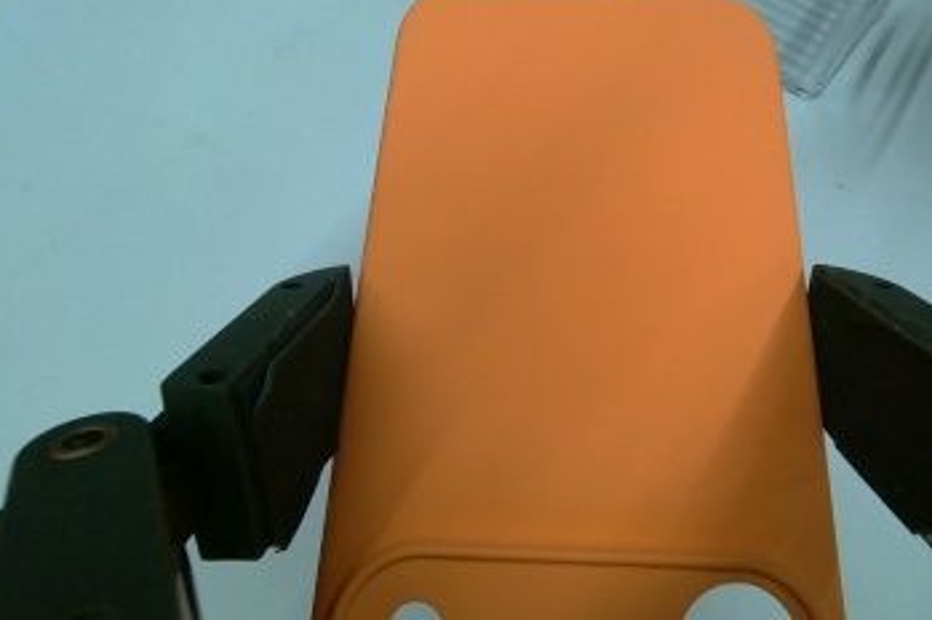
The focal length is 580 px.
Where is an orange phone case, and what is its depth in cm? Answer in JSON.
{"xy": [578, 463], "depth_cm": 8.0}
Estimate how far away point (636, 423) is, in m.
0.082
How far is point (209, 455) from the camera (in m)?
0.064
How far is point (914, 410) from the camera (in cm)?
7.1
